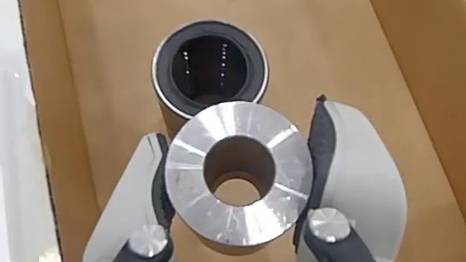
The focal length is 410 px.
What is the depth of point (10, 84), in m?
0.142
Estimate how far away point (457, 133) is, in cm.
22.5
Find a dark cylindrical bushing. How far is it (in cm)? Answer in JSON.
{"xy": [206, 71], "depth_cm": 20.0}
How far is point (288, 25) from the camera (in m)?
0.262
